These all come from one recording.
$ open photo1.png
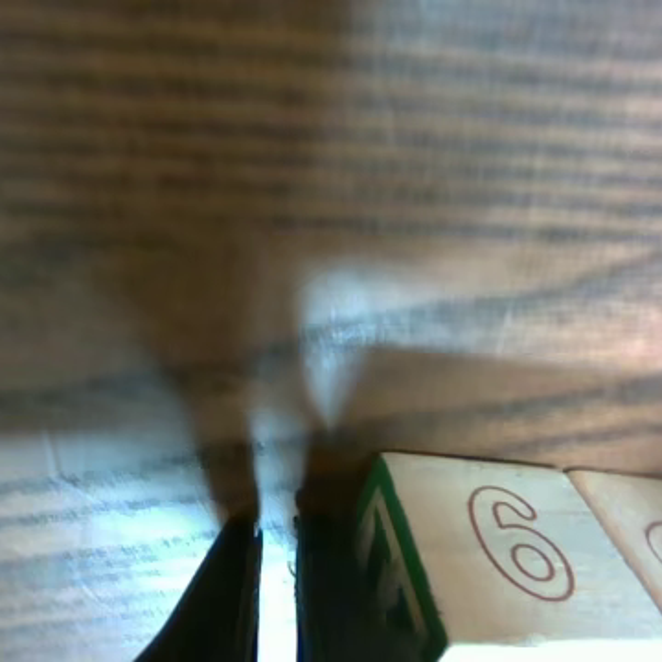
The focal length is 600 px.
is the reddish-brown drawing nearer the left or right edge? right
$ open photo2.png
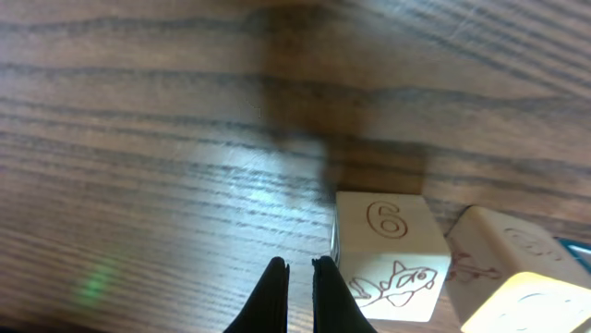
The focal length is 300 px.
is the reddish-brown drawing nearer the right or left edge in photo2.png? right
